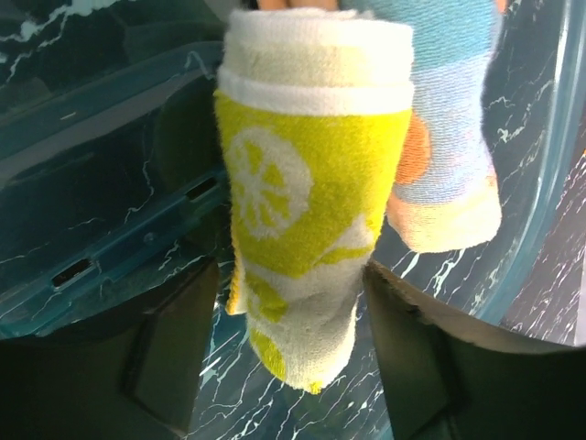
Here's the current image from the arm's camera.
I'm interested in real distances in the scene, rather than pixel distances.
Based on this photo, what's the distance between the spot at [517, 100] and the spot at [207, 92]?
27 centimeters
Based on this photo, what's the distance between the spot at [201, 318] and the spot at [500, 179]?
30 centimeters
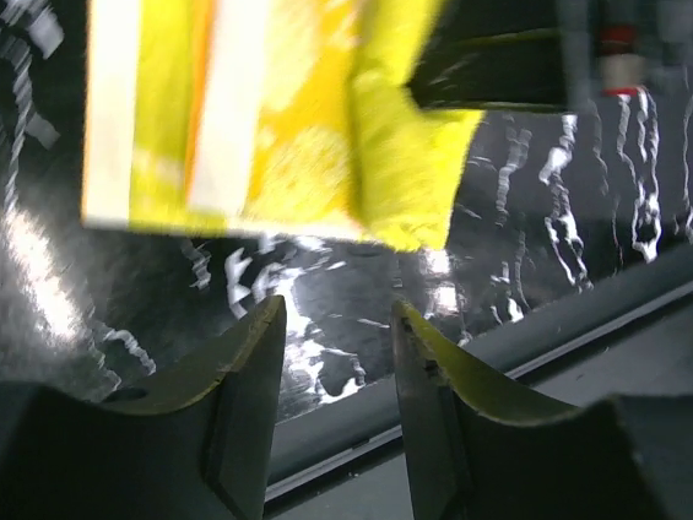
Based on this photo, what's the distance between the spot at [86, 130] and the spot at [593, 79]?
17 centimeters
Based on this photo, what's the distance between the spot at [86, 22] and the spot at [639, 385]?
35 centimeters
